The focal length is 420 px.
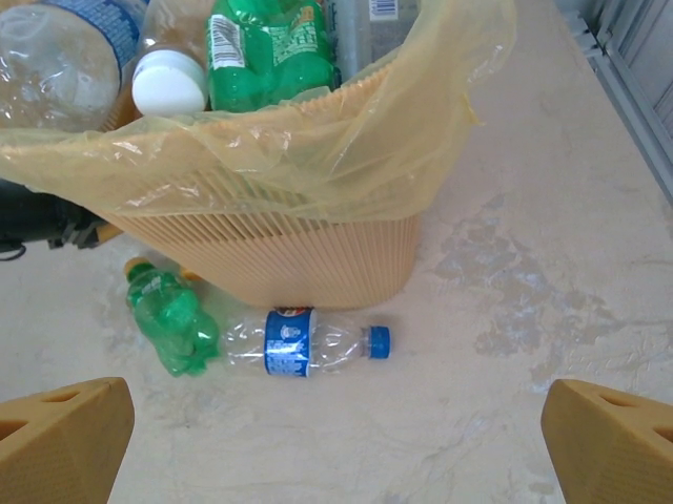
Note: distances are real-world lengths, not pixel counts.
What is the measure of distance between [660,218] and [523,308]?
16.7 cm

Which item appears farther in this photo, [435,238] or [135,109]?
[435,238]

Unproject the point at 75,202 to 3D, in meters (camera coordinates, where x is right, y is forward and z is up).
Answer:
(-0.120, 0.191, 0.022)

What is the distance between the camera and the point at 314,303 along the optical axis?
0.39 m

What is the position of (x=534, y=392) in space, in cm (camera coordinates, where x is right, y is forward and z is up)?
(17.6, 36.1, -12.5)

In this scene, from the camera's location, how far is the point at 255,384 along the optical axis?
1.337 ft

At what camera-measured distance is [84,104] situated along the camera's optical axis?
0.21 metres

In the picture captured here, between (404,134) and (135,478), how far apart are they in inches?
16.15

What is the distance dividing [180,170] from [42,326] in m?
0.44

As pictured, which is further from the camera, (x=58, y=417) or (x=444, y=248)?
(x=444, y=248)

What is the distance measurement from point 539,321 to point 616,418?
34.7cm

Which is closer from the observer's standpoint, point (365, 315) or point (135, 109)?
point (135, 109)

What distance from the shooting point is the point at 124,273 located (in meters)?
0.47

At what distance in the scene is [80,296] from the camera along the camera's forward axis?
0.49 meters

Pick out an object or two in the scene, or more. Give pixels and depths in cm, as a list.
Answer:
- bin (294, 252): 26.4 cm
- green bottle (174, 320): 39.5 cm

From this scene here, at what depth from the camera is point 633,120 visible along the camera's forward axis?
488 mm

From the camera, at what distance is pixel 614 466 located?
0.07m

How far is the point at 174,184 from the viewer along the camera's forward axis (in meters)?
0.17
